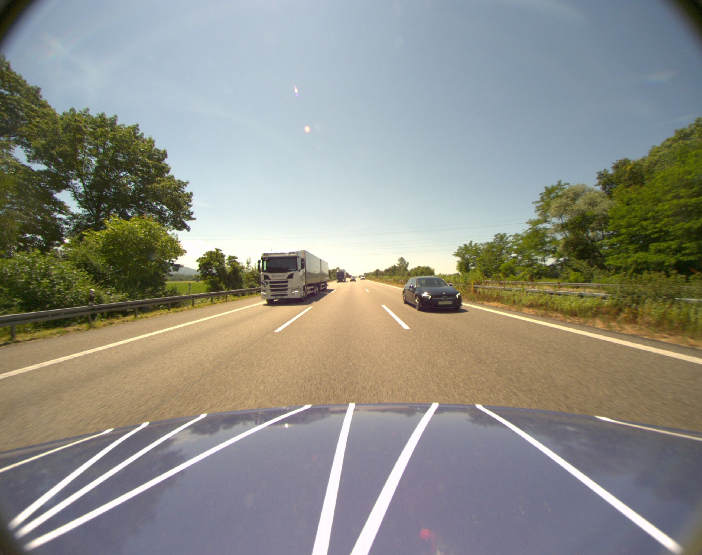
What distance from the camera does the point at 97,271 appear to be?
12.6 meters

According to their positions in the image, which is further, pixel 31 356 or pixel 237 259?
pixel 237 259

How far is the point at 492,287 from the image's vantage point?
1509cm

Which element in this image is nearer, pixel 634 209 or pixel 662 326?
pixel 662 326

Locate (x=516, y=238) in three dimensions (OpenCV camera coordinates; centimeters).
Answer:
(2987, -759, 4485)

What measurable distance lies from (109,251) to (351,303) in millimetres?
14405

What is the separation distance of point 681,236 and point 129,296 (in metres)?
46.2

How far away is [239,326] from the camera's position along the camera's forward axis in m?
8.89

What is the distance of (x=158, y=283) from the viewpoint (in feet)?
51.9

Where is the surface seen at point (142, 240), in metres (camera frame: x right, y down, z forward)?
(-12.60, -2.40, 14.77)

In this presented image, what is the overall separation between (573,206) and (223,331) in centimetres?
5379

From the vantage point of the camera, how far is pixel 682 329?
558 centimetres

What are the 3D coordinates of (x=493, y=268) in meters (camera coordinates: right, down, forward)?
(29.90, -2.56, 52.26)

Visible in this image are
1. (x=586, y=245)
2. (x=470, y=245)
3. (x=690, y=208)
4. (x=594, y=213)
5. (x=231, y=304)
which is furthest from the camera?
(x=470, y=245)

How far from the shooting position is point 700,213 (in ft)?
73.3

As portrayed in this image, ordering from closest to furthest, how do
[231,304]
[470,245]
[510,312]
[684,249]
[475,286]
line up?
[510,312] < [475,286] < [231,304] < [684,249] < [470,245]

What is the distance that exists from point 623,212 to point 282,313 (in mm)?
41139

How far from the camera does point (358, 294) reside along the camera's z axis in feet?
70.2

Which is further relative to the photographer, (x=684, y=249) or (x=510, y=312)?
(x=684, y=249)

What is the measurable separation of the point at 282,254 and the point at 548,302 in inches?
528

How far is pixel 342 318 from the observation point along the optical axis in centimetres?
988

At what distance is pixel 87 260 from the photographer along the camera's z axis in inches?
486

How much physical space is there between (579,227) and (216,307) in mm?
45466
